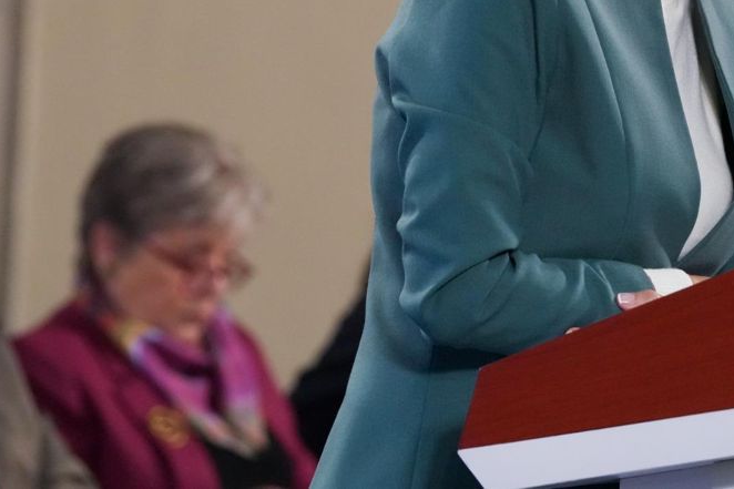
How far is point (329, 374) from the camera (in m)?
9.562
